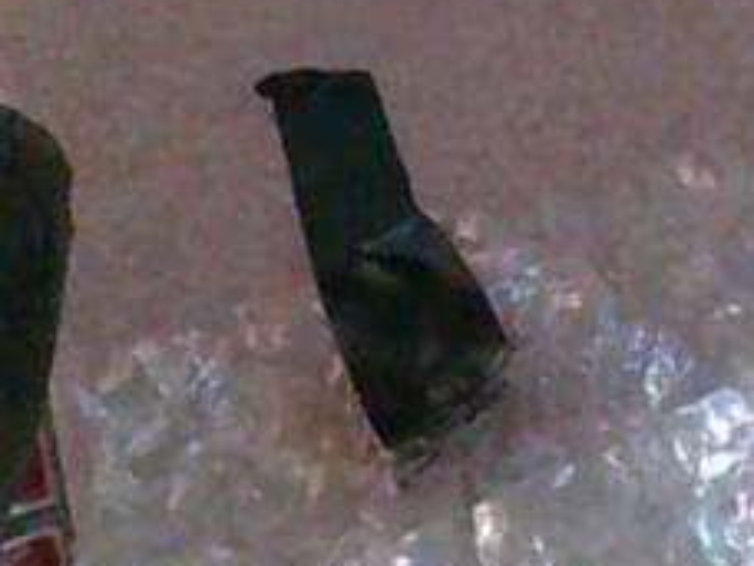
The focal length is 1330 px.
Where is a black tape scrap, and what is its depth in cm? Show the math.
Location: (375, 259)
Edge pixels: (311, 277), (432, 216)
Span in the image = sqrt((432 - 311)**2 + (277 - 216)**2) = 136 px
True span ~ 1.6 cm
Depth = focal length * true span / span in the image = 1330 * 1.6 / 136 = 15.6 cm
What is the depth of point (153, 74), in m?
0.180
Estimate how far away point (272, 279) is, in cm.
15.6
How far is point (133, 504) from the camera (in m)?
0.132
